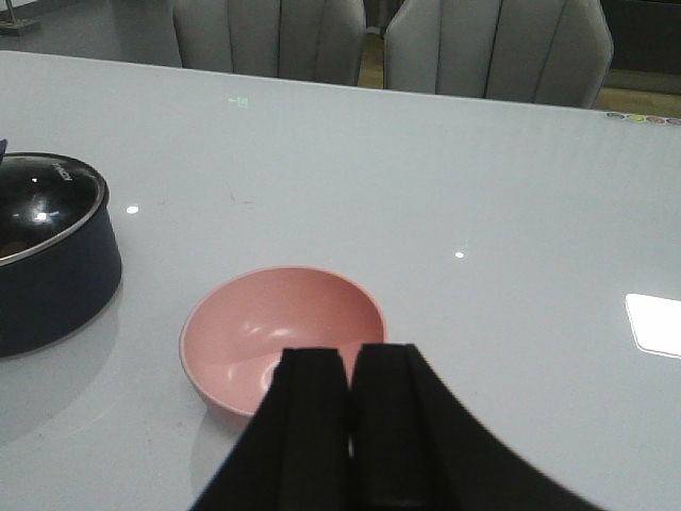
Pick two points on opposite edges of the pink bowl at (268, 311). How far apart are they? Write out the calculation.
True size ≈ 13.4 cm
Opposite edges: (184, 368), (371, 297)
Size in the image = √((371 - 184)² + (368 - 297)²) = 200 px
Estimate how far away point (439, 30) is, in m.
1.202
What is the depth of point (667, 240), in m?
0.539
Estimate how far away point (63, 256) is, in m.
0.371
